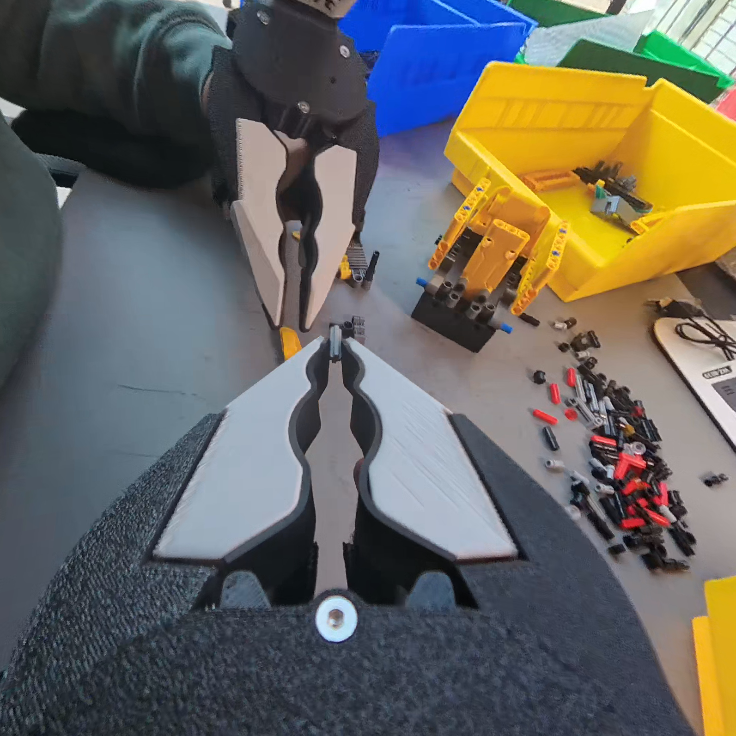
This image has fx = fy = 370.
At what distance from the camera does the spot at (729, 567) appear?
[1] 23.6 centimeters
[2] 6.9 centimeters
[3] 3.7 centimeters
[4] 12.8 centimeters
1
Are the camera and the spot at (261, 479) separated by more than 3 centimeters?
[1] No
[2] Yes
2
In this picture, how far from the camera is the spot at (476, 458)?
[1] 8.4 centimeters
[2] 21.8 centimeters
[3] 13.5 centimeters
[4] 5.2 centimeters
1
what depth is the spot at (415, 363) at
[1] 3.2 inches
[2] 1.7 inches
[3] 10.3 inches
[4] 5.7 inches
3
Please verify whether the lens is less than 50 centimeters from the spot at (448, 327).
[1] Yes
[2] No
1
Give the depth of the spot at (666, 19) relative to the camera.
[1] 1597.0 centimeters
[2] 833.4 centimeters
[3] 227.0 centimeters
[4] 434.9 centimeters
4
